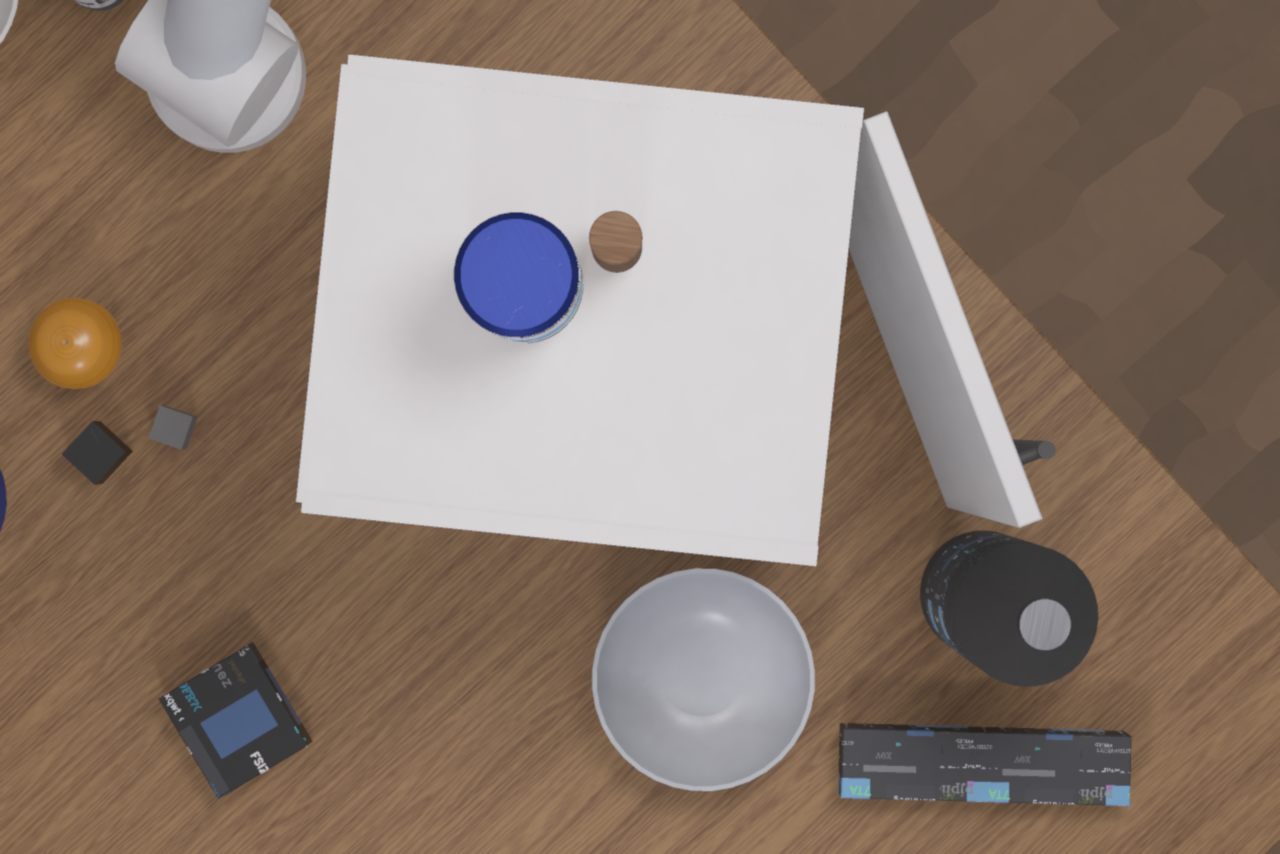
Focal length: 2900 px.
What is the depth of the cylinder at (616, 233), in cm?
156.9
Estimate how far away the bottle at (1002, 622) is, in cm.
178.6
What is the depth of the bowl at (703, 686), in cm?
198.1
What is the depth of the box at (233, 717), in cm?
200.8
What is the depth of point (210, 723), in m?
1.998
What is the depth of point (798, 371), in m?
1.639
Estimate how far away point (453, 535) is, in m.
2.025
